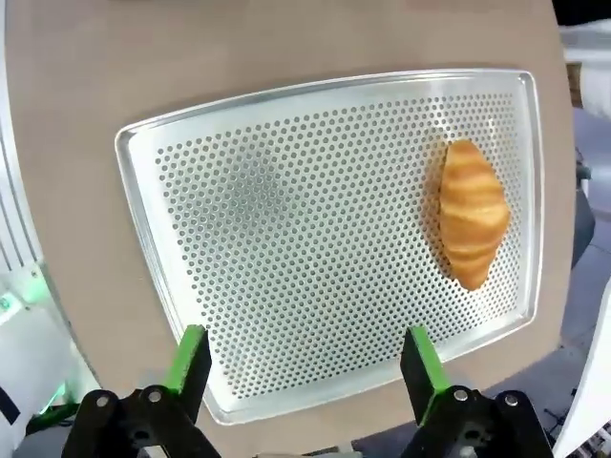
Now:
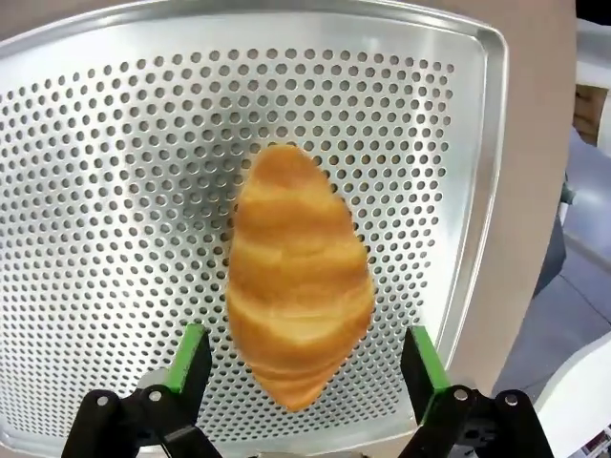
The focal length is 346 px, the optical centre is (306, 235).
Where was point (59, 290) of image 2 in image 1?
[335, 239]
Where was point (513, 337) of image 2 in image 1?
[570, 247]
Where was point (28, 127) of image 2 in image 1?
[321, 136]
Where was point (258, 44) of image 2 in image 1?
[436, 94]
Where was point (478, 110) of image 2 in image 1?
[526, 113]
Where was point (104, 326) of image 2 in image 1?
[362, 260]
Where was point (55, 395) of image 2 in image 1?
[303, 338]
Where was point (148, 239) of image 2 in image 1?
[395, 197]
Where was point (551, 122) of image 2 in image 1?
[560, 112]
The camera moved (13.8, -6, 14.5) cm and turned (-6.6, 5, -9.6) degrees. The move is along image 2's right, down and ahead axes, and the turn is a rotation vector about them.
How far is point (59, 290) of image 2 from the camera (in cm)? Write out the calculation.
In image 1: (335, 239)
Lens distortion: too large to triangulate
Depth by eye: about 15.6 cm
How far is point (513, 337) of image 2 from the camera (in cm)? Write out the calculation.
In image 1: (570, 247)
Lens distortion: too large to triangulate
Depth by eye: about 25.1 cm
